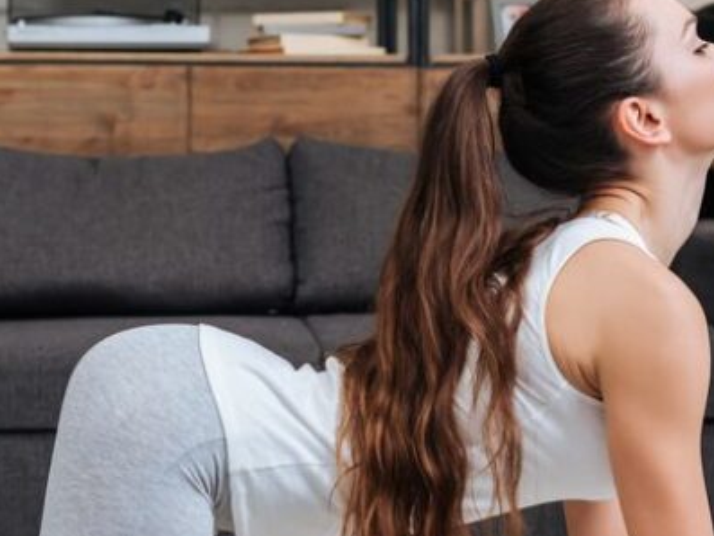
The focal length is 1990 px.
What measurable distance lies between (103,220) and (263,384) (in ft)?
6.34

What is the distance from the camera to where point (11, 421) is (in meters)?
3.13

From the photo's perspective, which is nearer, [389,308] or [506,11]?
[389,308]

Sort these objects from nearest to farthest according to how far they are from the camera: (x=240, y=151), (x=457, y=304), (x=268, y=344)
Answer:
(x=457, y=304) → (x=268, y=344) → (x=240, y=151)

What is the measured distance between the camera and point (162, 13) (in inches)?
166

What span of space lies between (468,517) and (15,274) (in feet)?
6.50

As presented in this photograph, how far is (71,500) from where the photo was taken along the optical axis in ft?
5.51

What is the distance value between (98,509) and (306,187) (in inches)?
82.7

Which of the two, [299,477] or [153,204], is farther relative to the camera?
[153,204]

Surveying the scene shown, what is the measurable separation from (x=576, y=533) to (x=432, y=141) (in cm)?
49

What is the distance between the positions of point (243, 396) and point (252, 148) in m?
2.11

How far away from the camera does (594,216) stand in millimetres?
1723

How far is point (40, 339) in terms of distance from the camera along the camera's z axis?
322cm

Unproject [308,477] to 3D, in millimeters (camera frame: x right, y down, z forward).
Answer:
(-42, 180, 1698)

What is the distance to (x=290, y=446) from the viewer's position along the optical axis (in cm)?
170

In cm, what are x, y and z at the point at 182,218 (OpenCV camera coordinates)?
(-32, -9, 363)

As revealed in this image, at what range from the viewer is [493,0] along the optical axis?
178 inches

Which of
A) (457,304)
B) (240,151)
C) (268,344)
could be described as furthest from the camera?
(240,151)

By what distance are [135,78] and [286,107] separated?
0.31 metres

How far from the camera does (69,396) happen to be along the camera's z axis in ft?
5.75

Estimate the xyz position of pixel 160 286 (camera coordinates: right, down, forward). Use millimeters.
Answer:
(-353, 34, 3572)

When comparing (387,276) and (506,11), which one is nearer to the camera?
(387,276)

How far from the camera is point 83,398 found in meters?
1.71
